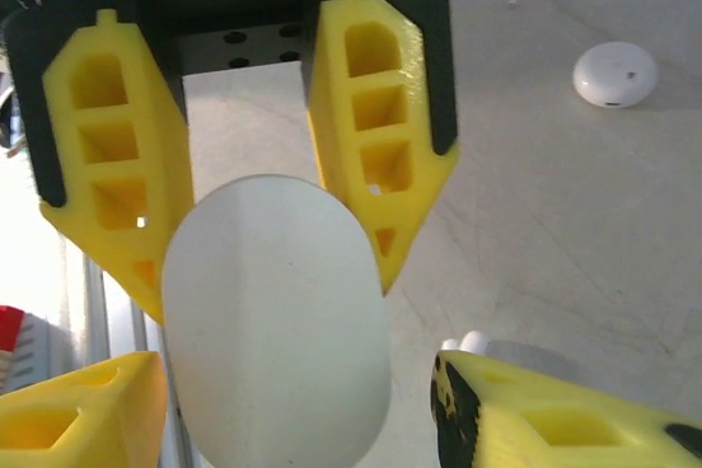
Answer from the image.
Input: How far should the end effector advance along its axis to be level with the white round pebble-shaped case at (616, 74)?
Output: 26.5 cm
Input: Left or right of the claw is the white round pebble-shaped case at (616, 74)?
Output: Right
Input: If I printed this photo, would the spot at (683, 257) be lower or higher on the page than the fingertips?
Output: Higher
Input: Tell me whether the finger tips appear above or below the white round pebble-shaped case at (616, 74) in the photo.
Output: Below
